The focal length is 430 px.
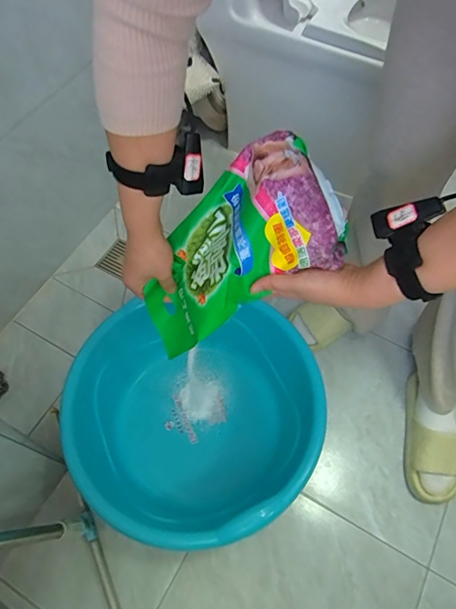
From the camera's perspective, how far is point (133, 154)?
0.422 m

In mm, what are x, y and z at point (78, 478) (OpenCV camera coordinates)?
(-253, 294, 721)

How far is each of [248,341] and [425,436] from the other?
0.411 meters

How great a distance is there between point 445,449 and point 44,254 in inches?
38.23

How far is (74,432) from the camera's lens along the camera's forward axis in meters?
0.748

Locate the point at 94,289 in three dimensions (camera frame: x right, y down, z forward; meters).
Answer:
(-0.336, -0.038, 1.077)

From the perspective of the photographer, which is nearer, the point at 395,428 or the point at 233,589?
the point at 233,589

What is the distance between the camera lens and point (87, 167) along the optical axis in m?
1.001

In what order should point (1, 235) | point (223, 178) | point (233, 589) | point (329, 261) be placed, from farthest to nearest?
point (1, 235)
point (233, 589)
point (223, 178)
point (329, 261)

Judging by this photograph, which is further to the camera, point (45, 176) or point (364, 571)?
point (45, 176)

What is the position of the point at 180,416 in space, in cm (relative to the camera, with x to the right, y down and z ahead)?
(-10.2, 24.2, 91.8)

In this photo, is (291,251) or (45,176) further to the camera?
(45,176)

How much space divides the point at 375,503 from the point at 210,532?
366 mm

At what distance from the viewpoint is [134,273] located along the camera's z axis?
52.9 cm

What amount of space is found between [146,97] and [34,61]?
0.535 metres

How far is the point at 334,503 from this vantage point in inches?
33.60

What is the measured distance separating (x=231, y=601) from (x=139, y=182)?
737 millimetres

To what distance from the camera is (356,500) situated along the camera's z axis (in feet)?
2.785

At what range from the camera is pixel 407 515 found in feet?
2.755

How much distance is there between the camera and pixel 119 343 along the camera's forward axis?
2.784ft

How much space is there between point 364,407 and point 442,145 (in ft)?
1.837

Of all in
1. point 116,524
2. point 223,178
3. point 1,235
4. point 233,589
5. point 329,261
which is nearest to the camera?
point 329,261

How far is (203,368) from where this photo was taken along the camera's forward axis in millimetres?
959
